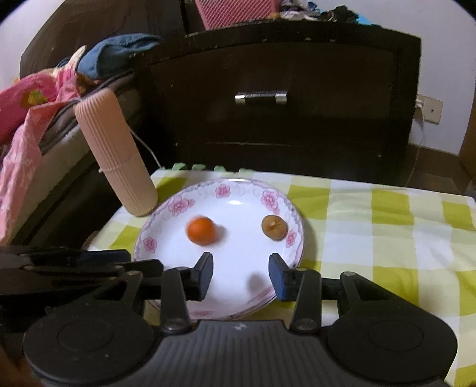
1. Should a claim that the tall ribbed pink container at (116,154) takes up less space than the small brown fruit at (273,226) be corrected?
yes
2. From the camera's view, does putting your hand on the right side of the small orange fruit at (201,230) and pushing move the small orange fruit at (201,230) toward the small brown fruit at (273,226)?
no
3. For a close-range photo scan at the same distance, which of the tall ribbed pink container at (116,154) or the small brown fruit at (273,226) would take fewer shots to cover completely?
the small brown fruit
